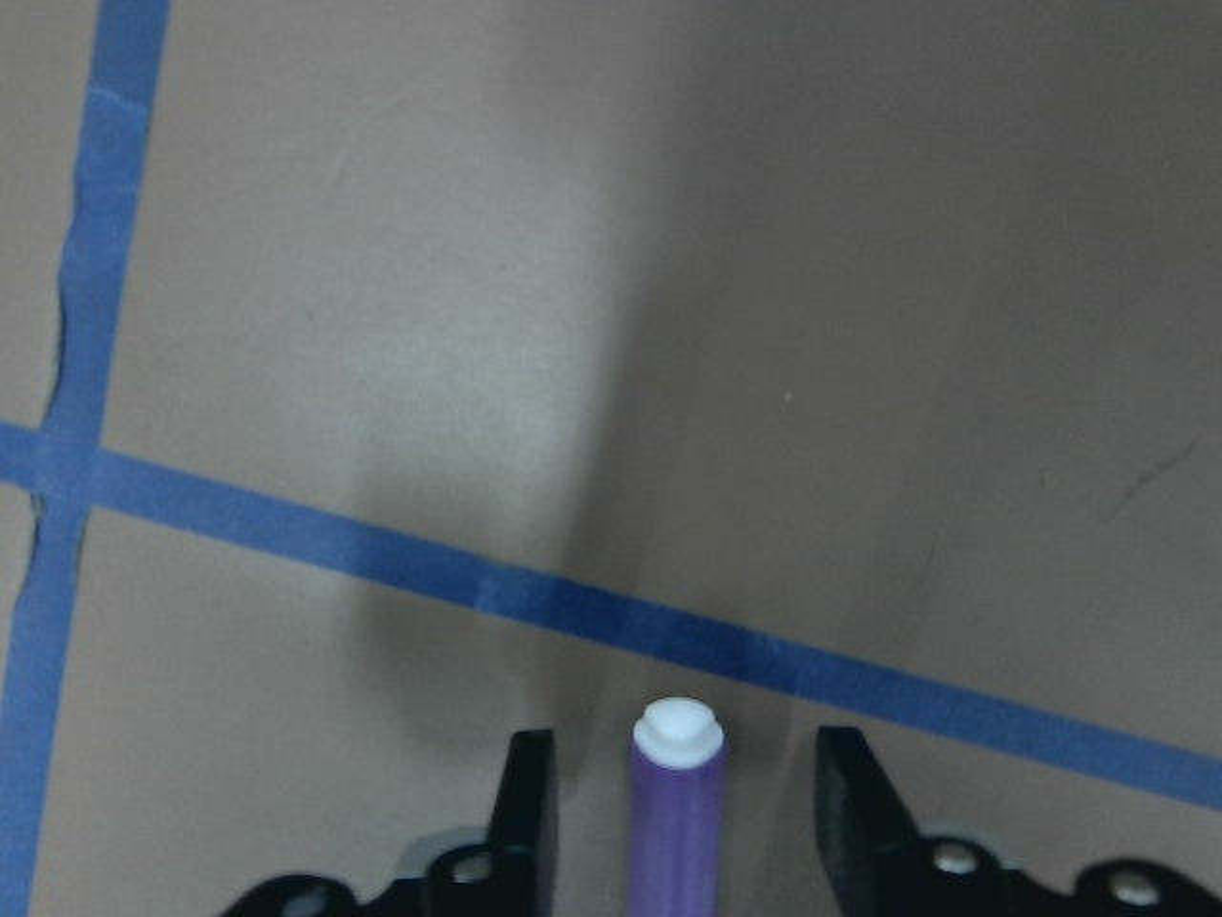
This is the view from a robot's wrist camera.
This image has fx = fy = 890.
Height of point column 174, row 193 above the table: 0.0 inches
